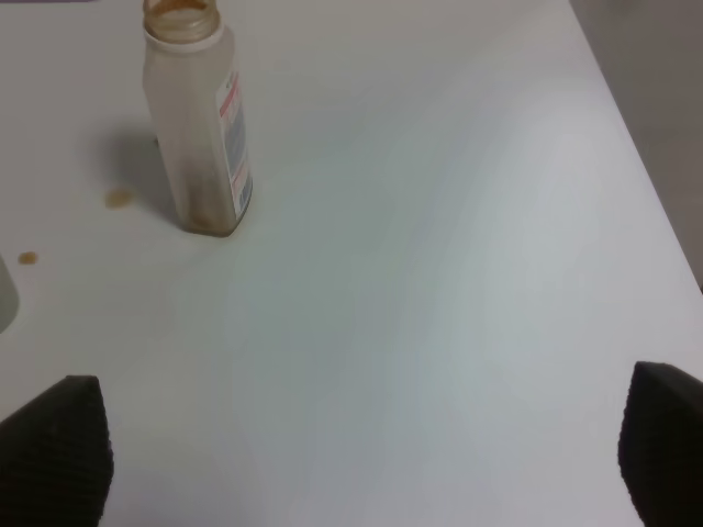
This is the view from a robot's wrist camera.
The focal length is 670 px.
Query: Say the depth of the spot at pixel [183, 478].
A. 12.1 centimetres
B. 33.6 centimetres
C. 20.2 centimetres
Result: B.
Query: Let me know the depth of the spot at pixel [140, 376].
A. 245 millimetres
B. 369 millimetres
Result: B.
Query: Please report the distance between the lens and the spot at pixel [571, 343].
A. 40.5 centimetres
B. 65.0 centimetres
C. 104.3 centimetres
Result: A.
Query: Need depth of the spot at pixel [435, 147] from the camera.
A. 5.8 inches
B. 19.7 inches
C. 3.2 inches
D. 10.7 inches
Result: B.
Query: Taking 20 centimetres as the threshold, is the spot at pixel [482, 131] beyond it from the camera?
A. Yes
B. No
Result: A.
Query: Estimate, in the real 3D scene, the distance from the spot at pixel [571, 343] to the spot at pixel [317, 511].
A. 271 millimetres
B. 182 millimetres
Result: B.
